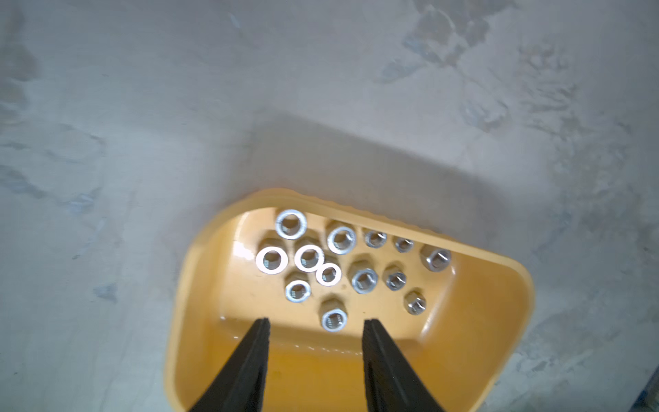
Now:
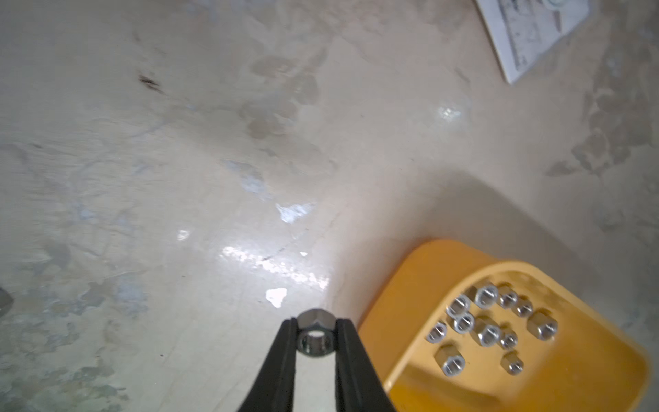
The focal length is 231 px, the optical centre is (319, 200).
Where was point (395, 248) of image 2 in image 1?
[218, 212]
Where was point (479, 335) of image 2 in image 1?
[352, 282]
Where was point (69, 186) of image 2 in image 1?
out of view
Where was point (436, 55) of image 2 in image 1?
out of view
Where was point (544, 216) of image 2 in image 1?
[395, 135]
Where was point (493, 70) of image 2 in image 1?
out of view
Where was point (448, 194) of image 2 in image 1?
[256, 138]
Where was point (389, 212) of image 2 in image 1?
[190, 175]
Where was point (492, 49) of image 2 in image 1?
out of view
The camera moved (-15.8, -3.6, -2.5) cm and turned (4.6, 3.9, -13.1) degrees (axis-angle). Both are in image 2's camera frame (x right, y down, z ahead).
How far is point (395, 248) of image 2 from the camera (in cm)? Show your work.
In image 1: (218, 212)
Lens distortion: small
Without the rotation = (218, 212) rotated by (-4.6, -3.9, 13.1) degrees = (196, 205)
Disparity in x = 196 - 395 = -199 px
Pixels from centre = 196 - 319 = -123 px
Depth = (focal length * move right - pixels from centre * move ahead) / disparity = (231 * (-15.8) - (-123) * (-2.5)) / (-199) = (-3649.8 - 307.5) / (-199) = -3957.3 / (-199) = 19.9 cm
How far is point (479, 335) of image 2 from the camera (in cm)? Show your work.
In image 1: (352, 282)
Lens distortion: small, but non-square pixels can throw off triangulation
Depth ~ 22.4 cm
